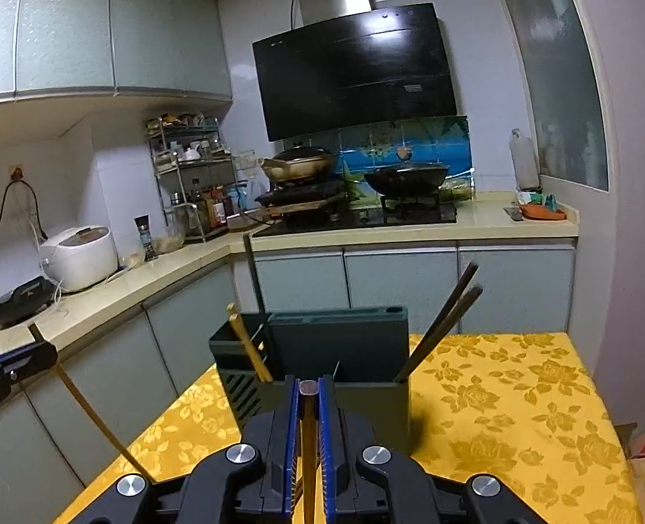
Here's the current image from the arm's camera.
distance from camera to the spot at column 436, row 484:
68 mm
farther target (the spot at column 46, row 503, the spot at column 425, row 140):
The spot at column 425, row 140
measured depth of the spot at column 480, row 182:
1419 mm
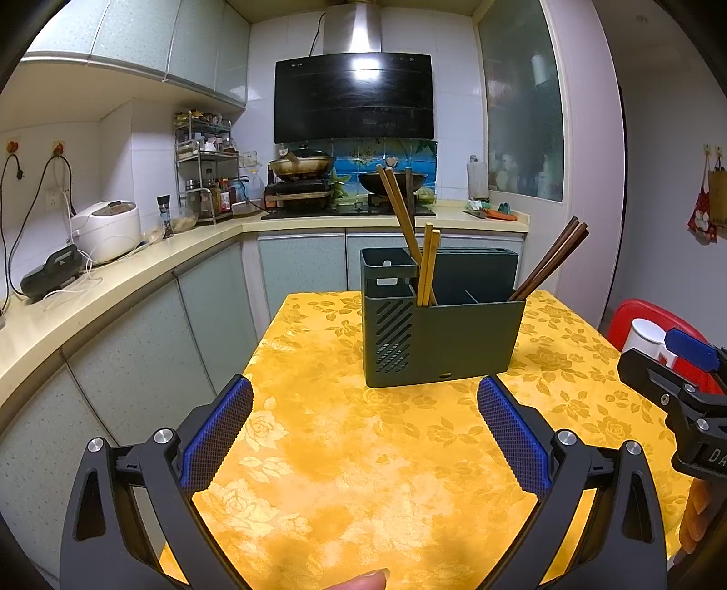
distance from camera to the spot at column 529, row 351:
400 mm
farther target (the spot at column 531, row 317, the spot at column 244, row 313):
The spot at column 244, row 313
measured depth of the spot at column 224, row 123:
1218 mm
